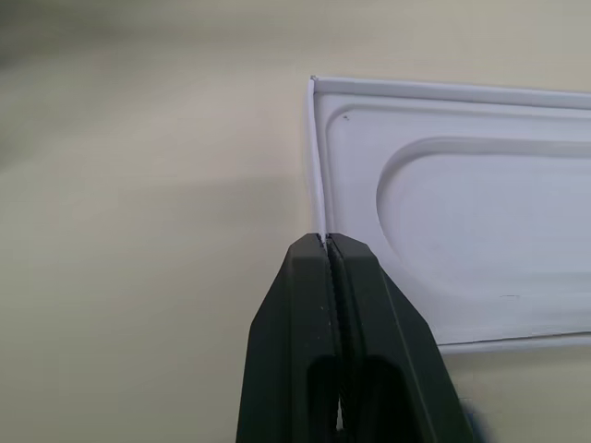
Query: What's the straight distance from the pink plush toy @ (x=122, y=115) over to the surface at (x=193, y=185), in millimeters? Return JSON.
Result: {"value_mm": null}
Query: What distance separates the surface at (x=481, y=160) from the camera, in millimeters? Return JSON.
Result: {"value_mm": 126}
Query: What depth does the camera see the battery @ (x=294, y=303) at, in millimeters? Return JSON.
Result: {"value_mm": null}
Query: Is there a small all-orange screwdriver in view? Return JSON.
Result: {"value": false}
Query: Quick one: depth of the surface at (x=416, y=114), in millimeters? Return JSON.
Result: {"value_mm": 122}
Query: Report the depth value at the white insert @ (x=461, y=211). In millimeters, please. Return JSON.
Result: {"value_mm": 116}
